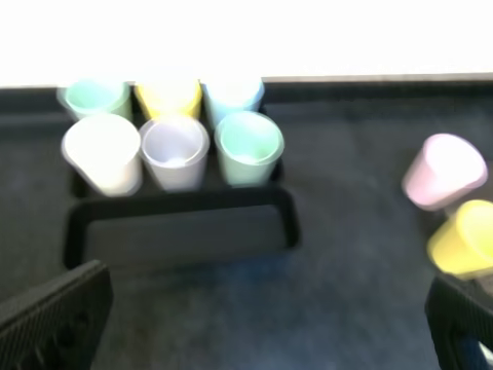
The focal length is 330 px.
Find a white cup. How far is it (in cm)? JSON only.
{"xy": [102, 138], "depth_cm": 38.8}
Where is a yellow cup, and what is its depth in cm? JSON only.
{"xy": [479, 235], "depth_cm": 39.8}
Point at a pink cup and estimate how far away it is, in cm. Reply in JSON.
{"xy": [447, 173], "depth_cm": 42.2}
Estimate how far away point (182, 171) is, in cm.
37.0
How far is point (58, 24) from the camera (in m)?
0.385
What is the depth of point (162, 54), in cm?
43.8
